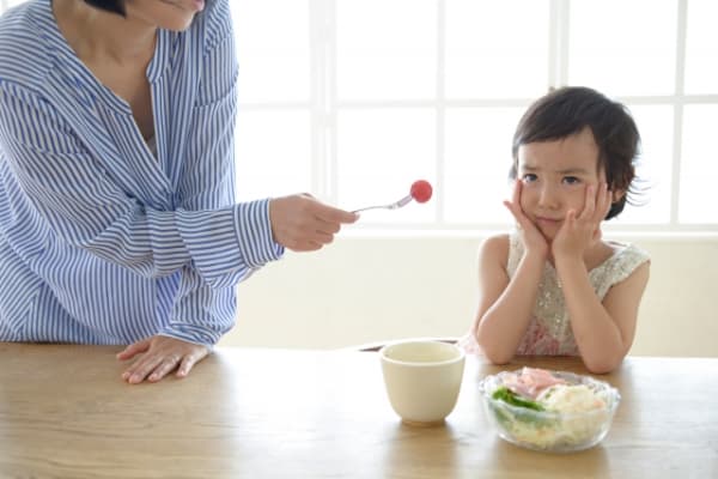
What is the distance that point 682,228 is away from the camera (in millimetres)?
3090

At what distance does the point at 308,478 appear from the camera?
719 mm

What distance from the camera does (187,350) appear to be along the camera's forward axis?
43.7 inches

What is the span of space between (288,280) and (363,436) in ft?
7.99

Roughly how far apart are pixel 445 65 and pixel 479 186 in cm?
57

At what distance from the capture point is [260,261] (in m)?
1.10

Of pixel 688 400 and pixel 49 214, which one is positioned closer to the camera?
pixel 688 400

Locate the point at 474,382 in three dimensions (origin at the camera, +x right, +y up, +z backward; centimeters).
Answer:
(16, -20, -99)

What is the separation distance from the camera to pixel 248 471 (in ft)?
2.43

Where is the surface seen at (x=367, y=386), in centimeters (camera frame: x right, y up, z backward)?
(1, -20, -99)

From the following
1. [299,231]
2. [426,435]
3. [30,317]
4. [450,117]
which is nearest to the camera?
[426,435]

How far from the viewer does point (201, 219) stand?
1.09 meters

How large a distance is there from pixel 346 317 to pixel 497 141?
105cm

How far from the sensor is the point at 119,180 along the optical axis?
1161 mm

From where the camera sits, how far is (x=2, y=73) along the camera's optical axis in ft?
3.44

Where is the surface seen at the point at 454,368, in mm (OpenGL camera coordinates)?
(111, -150, -830)

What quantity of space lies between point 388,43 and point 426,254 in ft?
3.20

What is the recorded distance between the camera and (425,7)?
3162mm

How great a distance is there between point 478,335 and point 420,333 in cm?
196

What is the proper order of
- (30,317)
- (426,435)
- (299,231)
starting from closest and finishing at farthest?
1. (426,435)
2. (299,231)
3. (30,317)

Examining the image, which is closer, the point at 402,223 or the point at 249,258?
the point at 249,258

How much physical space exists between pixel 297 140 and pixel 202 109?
2.15 m
